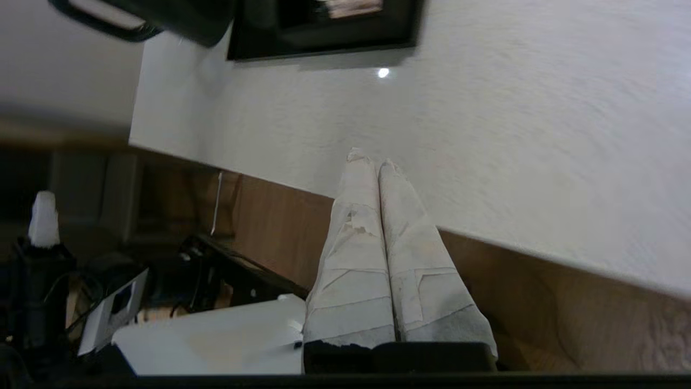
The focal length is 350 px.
**Question:** From the camera's point of view, is point <555, 194> or point <376, 107> farther away? Answer in a sentence.
**Answer:** Point <376, 107> is more distant.

**Question:** how far point <589, 68> from point <558, 19>
Tell me briefly.
**Answer:** Best guess: 5.2 centimetres.

**Question:** closer to camera: point <593, 197> or point <432, 185>? Answer in a sentence.
**Answer:** Point <593, 197> is closest.

